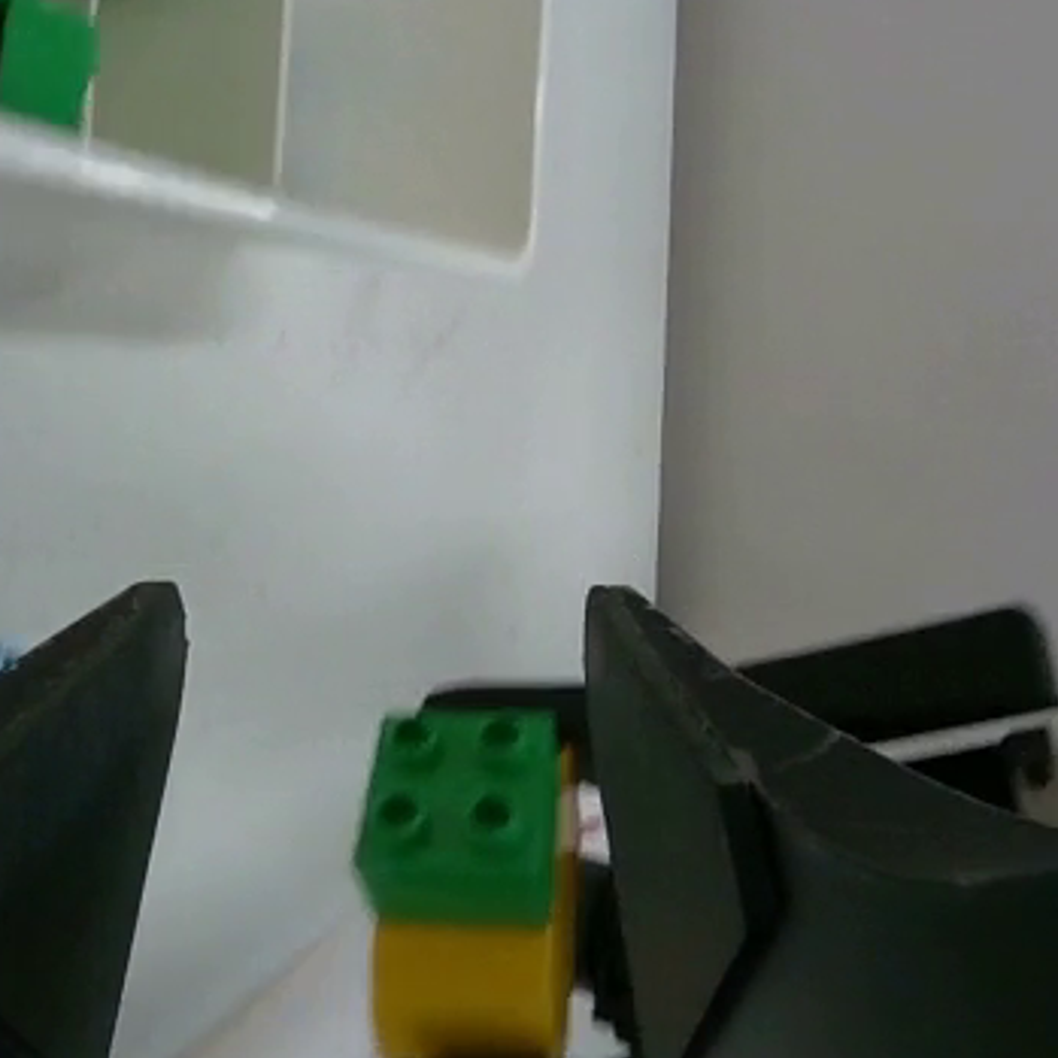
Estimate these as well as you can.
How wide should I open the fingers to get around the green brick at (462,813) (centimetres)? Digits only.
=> 3.3
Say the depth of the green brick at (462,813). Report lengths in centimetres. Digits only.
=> 19.9
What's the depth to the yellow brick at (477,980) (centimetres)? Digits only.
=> 20.3
